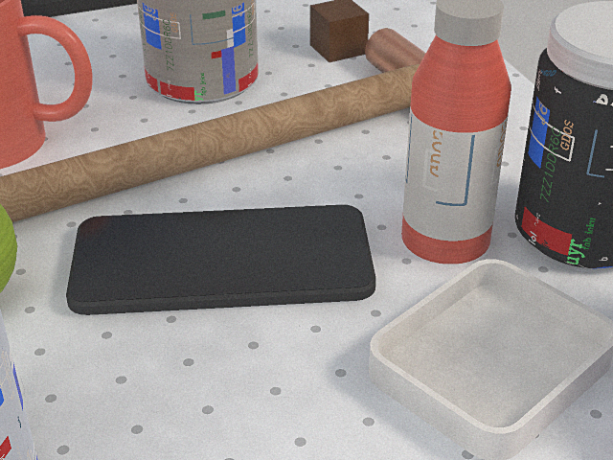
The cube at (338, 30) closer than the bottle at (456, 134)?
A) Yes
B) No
B
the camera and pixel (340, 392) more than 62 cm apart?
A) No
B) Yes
A
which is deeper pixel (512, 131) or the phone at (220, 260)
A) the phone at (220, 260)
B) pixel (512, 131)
B
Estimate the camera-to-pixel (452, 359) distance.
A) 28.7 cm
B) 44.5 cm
B
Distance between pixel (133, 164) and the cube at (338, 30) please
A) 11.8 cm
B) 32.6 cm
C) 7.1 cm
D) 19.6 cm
D
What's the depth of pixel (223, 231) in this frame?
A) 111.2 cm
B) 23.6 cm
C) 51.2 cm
C
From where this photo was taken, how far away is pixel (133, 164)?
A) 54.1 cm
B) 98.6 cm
A
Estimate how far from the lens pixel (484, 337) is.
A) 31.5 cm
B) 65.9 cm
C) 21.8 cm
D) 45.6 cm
D
